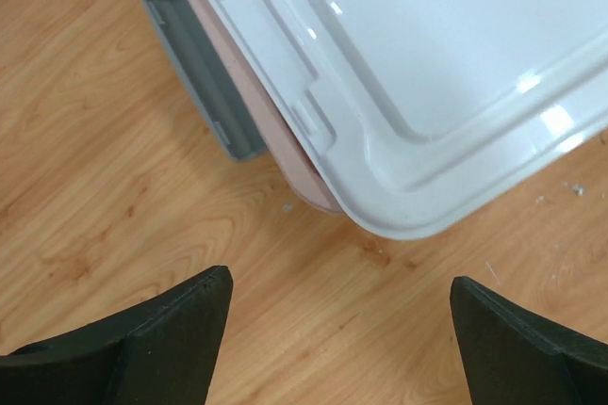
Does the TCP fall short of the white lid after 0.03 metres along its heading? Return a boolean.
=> true
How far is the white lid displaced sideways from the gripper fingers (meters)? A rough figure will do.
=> right by 0.04 metres
